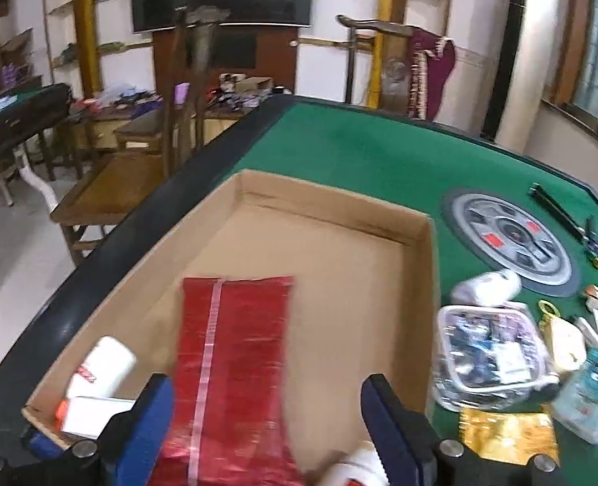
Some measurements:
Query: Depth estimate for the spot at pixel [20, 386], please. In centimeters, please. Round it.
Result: 17 cm
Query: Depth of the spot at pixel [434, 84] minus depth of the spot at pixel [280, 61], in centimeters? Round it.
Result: -94 cm
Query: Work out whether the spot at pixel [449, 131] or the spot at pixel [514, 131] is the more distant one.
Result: the spot at pixel [514, 131]
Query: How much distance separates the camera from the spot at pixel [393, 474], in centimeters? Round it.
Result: 7 cm
